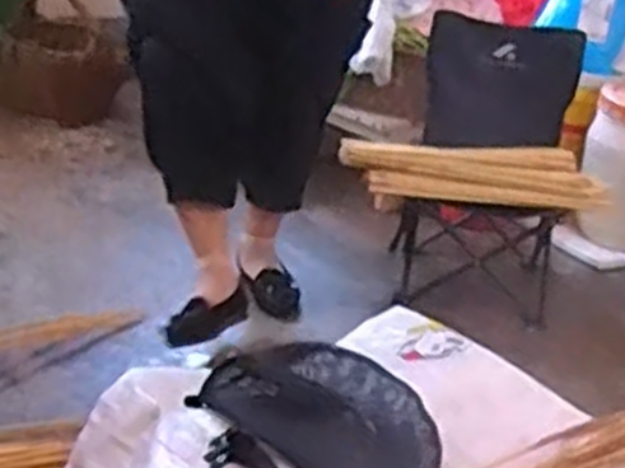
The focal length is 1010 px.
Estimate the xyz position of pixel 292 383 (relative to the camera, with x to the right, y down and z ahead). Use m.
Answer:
(-0.021, 0.156, 1.057)

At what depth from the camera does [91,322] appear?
177.7 cm

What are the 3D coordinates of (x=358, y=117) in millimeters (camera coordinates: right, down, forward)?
(105, -259, 2291)

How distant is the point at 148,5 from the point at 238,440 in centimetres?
89.0

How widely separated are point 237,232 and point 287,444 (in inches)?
34.05

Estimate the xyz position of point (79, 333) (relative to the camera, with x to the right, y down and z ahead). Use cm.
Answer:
(-38.4, 16.9, 175.5)

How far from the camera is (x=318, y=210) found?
7.375ft

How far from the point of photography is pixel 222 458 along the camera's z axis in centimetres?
96.6

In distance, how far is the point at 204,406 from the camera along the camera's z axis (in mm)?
1081

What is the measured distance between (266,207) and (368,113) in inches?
21.81

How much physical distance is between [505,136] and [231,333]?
68.6 centimetres

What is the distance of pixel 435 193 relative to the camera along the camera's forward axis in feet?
6.032

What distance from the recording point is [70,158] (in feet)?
8.020

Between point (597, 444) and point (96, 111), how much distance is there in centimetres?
189.3

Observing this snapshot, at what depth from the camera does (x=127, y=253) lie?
1969 millimetres

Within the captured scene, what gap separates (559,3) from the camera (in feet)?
7.246

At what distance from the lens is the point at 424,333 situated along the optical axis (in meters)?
1.289
